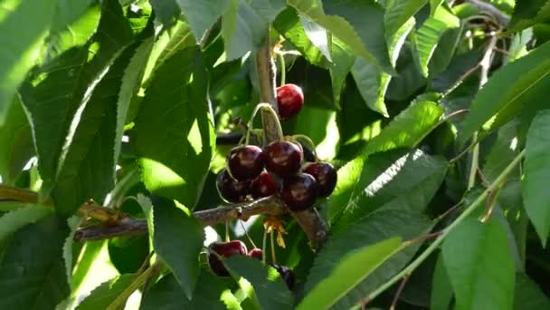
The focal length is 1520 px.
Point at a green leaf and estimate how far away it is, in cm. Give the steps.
Pixel: (175, 129)
Edges: (172, 198), (181, 51)
Size in pixels = √((181 − 172)² + (198 − 51)²) = 147 px
Physical size ≈ 9.1 cm
Distance from the camera = focal length × physical size / size in pixels = 1520 × 9.1 / 147 = 94.1 cm
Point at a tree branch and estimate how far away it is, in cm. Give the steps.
Pixel: (272, 133)
Edges: (258, 52), (317, 249)
Size in pixels = √((317 − 258)² + (249 − 52)²) = 206 px
Physical size ≈ 13.4 cm
Distance from the camera = focal length × physical size / size in pixels = 1520 × 13.4 / 206 = 98.9 cm
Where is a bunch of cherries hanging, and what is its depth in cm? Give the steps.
Pixel: (271, 179)
Edges: (226, 275), (302, 93)
Size in pixels = √((302 − 226)² + (275 − 93)²) = 197 px
Physical size ≈ 12.6 cm
Distance from the camera = focal length × physical size / size in pixels = 1520 × 12.6 / 197 = 97.2 cm
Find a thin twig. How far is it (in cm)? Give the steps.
Pixel: (201, 217)
Edges: (74, 235), (284, 206)
Size in pixels = √((284 − 74)² + (235 − 206)²) = 212 px
Physical size ≈ 13.1 cm
Distance from the camera = focal length × physical size / size in pixels = 1520 × 13.1 / 212 = 93.9 cm
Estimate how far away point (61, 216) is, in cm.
90.7
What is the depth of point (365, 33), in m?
0.862
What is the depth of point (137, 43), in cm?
86.9
